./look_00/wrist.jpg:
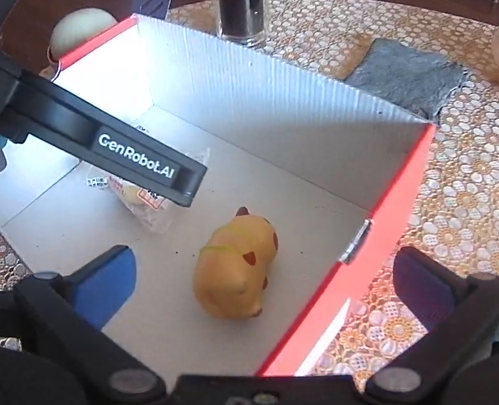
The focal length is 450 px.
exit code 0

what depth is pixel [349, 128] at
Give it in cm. About 30.0 cm.
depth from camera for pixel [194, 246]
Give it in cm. About 33.8 cm.
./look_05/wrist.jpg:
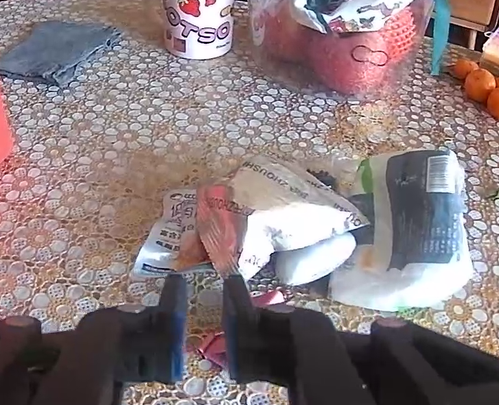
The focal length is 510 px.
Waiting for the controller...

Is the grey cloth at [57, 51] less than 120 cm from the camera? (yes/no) Yes.
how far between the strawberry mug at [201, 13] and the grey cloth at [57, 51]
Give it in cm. About 17.3 cm.
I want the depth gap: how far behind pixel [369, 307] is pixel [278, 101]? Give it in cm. About 18.1 cm.
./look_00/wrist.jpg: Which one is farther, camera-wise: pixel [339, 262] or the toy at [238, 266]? The toy at [238, 266].
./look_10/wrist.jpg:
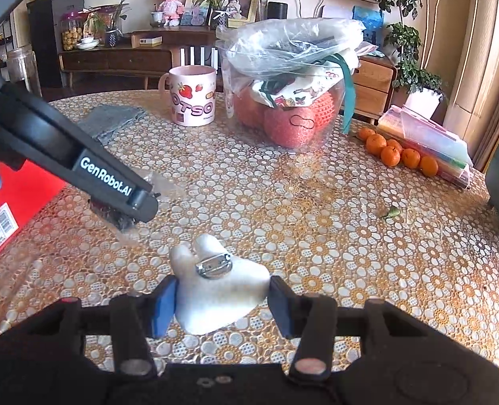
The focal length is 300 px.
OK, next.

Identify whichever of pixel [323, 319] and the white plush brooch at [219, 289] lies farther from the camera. The white plush brooch at [219, 289].
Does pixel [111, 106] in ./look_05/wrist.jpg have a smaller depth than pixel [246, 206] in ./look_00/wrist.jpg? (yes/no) No.
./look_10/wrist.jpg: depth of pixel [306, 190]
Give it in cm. About 38.1 cm.
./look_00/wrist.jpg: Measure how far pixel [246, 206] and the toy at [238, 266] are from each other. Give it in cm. About 9.4 cm.
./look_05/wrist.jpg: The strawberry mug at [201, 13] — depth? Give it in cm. About 51.4 cm.
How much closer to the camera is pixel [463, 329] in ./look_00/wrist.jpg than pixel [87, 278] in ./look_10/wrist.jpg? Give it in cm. 17.2 cm.
